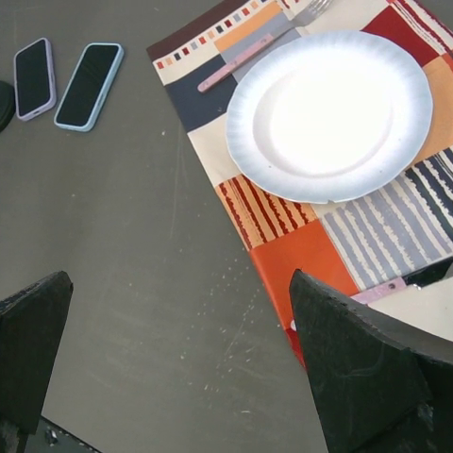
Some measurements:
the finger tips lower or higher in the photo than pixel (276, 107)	lower
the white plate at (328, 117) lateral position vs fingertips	16.0 cm to the right
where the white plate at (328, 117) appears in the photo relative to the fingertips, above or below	above
